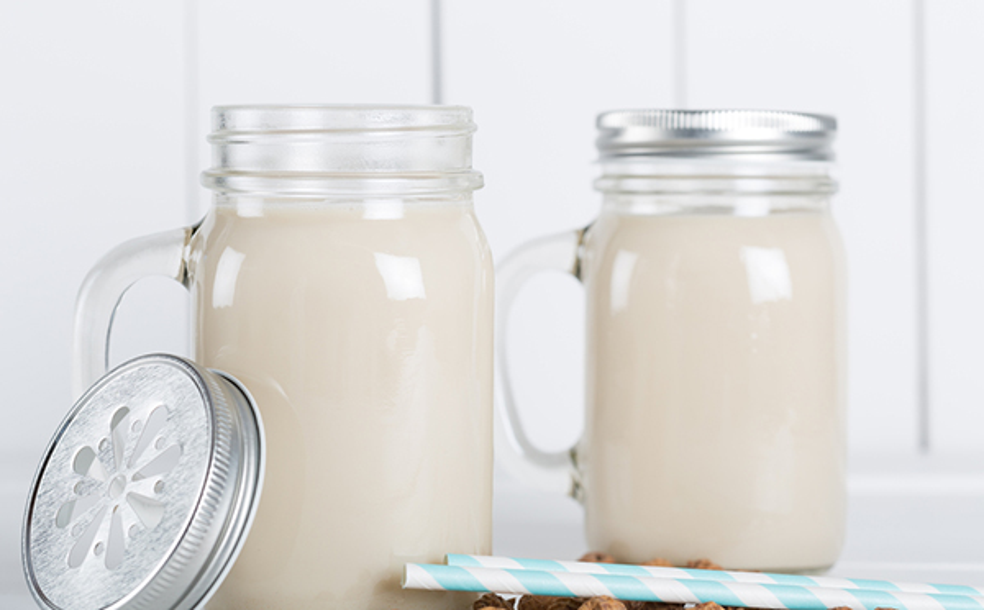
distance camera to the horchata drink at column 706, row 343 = 46.4 centimeters
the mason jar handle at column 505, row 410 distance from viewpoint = 50.8 centimeters
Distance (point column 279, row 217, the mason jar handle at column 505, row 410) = 12.6 centimeters
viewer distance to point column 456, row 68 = 62.2 centimeters
